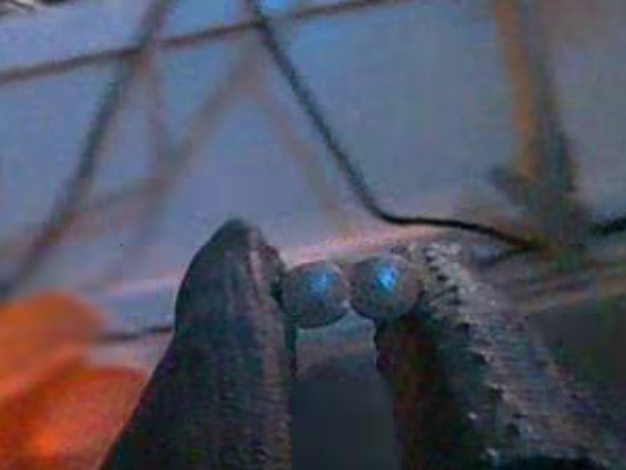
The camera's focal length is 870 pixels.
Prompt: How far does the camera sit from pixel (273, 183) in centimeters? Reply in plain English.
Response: By my estimate, pixel (273, 183) is 58 centimeters from the camera.

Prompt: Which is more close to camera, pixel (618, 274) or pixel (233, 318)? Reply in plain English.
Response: Of pixel (618, 274) and pixel (233, 318), the camera is closer to pixel (233, 318).

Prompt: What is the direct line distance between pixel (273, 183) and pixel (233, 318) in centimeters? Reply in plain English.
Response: As the crow flies, pixel (273, 183) to pixel (233, 318) is 51 centimeters.

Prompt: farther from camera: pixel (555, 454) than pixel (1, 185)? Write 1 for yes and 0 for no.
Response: 0

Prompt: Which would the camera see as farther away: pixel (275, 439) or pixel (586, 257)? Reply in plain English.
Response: Between pixel (275, 439) and pixel (586, 257), the one lying at greater depth is pixel (586, 257).

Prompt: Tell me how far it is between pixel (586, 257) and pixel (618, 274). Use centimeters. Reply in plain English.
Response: Between pixel (586, 257) and pixel (618, 274), the distance is 3 centimeters.

